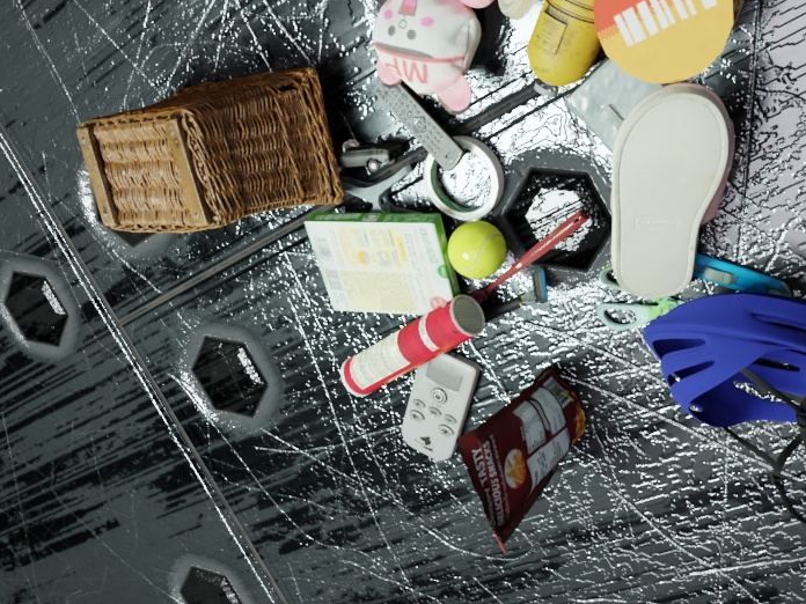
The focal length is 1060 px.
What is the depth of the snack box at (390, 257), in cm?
124.8
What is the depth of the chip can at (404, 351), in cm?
126.1
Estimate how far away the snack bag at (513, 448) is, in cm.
116.0
